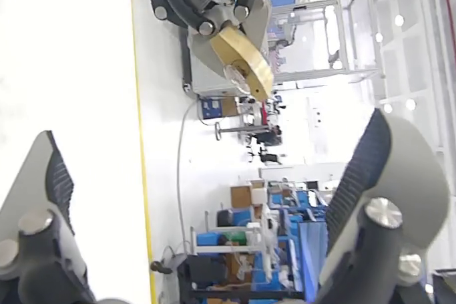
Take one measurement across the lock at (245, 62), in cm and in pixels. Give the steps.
True size ~ 4.8 cm
Edges: (219, 31), (270, 93)
Size in pixels = sqrt((270 - 219)**2 + (93 - 31)**2) = 80 px
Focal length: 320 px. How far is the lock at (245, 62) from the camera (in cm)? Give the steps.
Depth = focal length * true size / size in pixels = 320 * 4.8 / 80 = 19.2 cm
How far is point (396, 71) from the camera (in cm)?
631.8
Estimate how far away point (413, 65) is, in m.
5.877
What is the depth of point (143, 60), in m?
2.400
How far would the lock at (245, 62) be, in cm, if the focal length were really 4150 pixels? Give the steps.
Depth = focal length * true size / size in pixels = 4150 * 4.8 / 80 = 249.0 cm
